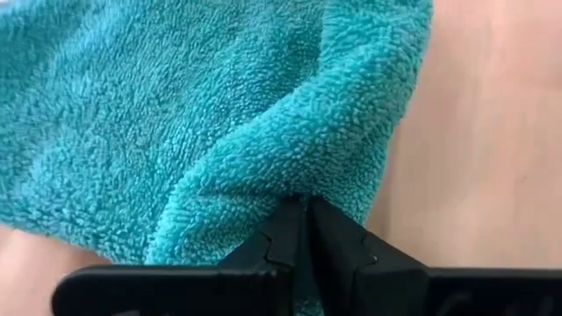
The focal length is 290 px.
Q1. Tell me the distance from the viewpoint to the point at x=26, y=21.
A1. Depth: 125 millimetres.

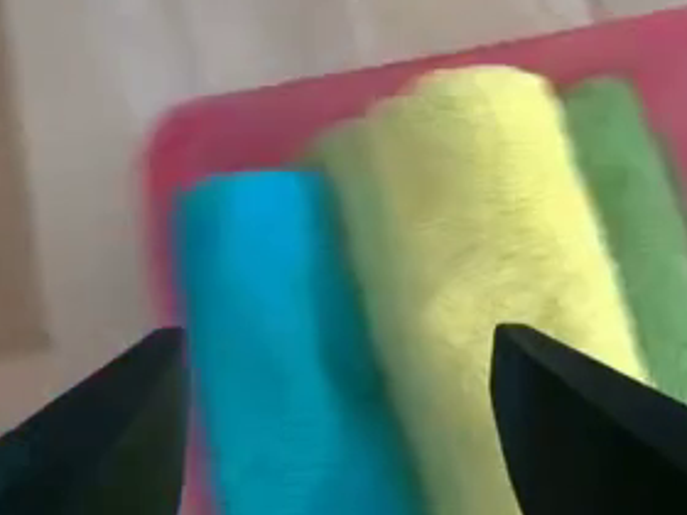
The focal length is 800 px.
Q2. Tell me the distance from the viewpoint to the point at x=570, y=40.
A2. Depth: 292 millimetres.

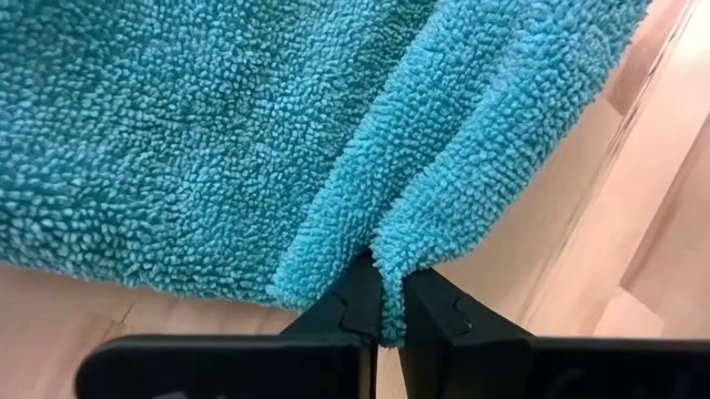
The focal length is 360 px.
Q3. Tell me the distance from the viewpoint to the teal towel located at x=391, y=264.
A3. Depth: 90 millimetres.

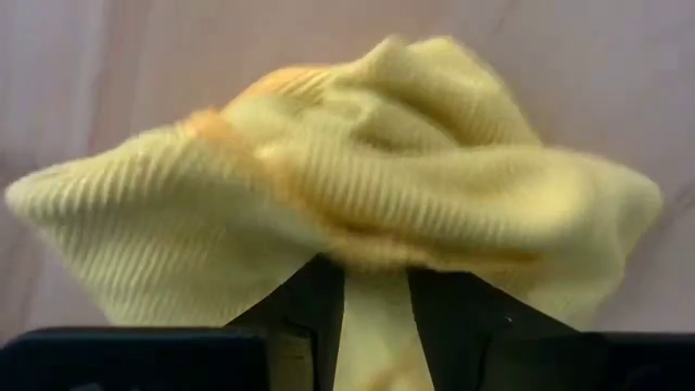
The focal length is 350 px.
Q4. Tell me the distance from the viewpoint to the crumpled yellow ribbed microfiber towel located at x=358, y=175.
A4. Depth: 85 millimetres.

